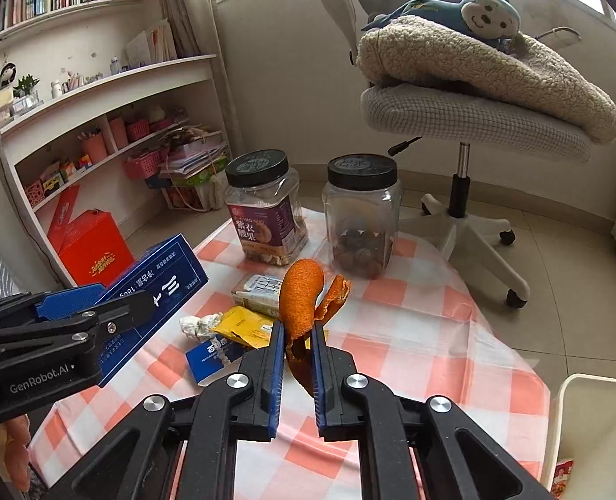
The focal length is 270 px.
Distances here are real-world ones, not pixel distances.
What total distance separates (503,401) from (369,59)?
0.498m

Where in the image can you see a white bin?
(597,441)

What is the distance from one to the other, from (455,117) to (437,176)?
87.2 centimetres

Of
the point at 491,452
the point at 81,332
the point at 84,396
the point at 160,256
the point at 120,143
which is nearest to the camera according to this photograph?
the point at 491,452

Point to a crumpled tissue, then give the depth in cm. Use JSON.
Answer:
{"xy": [196, 325], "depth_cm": 31.9}

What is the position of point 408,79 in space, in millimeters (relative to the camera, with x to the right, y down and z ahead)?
(163, -276, 350)

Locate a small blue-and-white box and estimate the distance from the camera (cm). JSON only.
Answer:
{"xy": [211, 356], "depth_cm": 29.0}

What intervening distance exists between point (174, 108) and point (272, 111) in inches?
21.43

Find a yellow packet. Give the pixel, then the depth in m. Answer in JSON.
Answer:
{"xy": [247, 328], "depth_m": 0.304}

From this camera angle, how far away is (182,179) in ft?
3.721

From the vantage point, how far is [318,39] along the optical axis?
2.937 feet

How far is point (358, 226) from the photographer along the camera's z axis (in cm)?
34.9

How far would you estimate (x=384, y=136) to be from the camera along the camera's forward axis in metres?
1.082

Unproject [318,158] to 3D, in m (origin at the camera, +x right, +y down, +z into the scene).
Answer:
(0.051, -0.448, 1.269)

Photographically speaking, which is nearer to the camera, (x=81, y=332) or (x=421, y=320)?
(x=81, y=332)

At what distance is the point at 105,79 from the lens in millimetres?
549

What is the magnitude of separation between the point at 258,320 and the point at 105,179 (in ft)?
4.108

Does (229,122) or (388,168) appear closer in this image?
(388,168)

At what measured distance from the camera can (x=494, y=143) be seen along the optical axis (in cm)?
31.2

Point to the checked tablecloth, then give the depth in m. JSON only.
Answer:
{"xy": [409, 328], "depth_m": 0.310}

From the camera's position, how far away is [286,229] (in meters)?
0.403

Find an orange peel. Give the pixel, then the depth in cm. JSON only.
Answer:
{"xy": [301, 303], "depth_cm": 12.0}

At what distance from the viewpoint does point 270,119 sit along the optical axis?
121.4 cm
